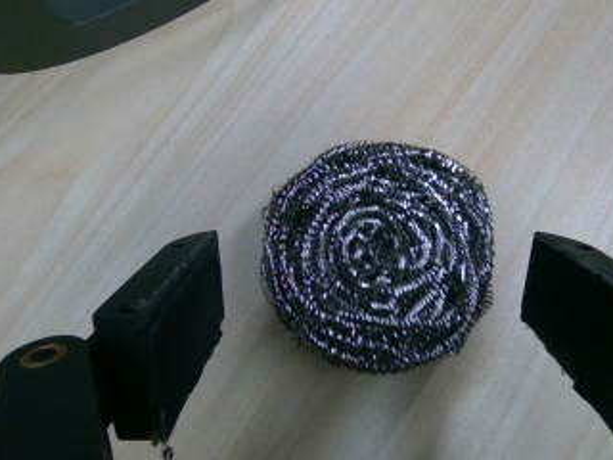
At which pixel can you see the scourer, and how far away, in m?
(378, 253), 0.091 m

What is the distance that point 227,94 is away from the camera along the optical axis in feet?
0.48

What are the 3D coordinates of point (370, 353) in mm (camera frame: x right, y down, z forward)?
(14, 27, 91)

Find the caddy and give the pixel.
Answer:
(27,39)

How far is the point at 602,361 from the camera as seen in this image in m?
0.07

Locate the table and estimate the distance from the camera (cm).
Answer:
[602, 115], 13.8 cm

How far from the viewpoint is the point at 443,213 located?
0.09 meters

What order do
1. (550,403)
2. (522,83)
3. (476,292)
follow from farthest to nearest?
(522,83), (550,403), (476,292)

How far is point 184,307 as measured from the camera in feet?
0.26

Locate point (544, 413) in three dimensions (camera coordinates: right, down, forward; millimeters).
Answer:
(71, 55, 118)

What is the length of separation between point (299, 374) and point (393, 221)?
2.35 inches

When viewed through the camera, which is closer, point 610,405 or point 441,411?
point 610,405

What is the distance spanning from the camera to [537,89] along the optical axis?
14.1 cm

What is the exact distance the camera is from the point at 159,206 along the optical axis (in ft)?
0.45

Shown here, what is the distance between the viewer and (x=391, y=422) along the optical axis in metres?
0.12

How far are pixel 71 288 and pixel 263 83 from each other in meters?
0.09

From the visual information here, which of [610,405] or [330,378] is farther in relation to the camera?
[330,378]

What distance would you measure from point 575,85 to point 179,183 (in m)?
0.14

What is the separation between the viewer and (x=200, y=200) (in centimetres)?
13.8
